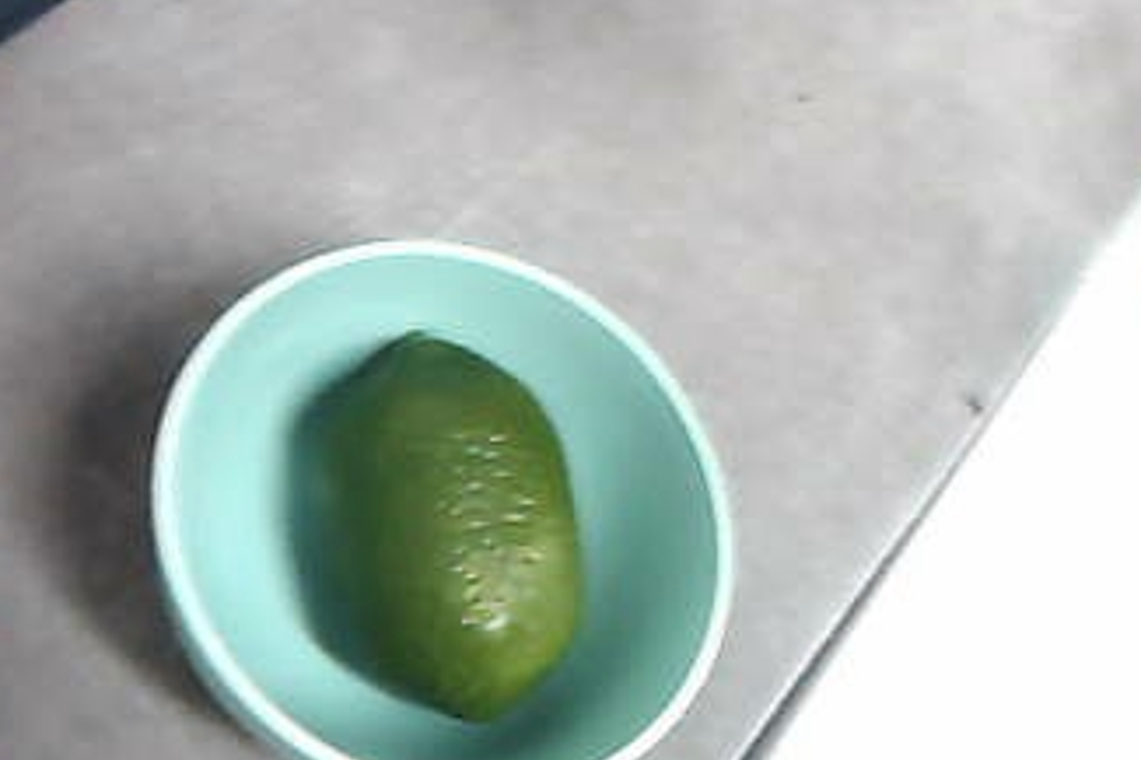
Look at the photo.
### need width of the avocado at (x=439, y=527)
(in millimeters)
For the avocado at (x=439, y=527), the width is 48 millimeters.

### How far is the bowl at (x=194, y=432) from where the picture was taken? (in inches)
The bowl at (x=194, y=432) is at a depth of 12 inches.

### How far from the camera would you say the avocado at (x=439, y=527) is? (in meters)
In this image, the depth of the avocado at (x=439, y=527) is roughly 0.33 meters.

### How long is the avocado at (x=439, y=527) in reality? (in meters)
Lengthwise, the avocado at (x=439, y=527) comes in at around 0.08 meters.

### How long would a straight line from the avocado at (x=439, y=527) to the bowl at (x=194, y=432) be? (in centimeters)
The segment joining the avocado at (x=439, y=527) and the bowl at (x=194, y=432) has a length of 5 centimeters.

